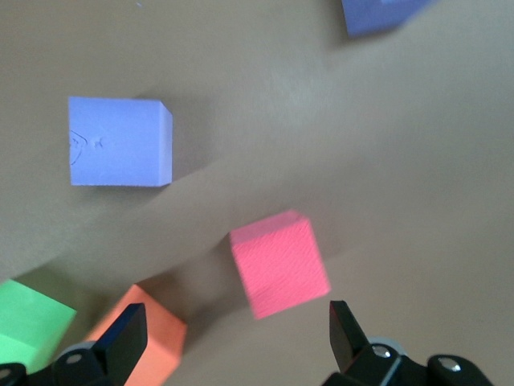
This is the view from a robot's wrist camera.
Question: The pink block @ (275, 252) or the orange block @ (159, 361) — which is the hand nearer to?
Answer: The pink block.

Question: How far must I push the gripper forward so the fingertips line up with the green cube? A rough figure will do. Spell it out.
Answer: Seventy-three millimetres.

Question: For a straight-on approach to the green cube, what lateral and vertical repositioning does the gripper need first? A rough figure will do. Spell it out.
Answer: Left: one hundred sixty-three millimetres, down: forty-eight millimetres.

